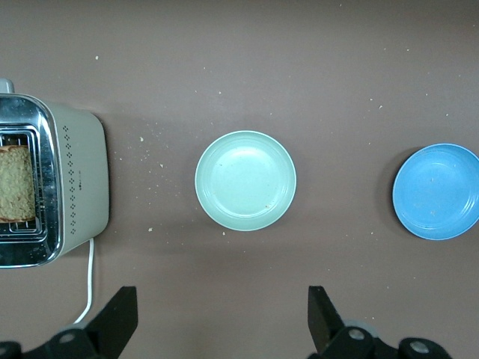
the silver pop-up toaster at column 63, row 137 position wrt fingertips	Left 25.2 cm, up 10.5 cm and forward 26.9 cm
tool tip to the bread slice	38.3 cm
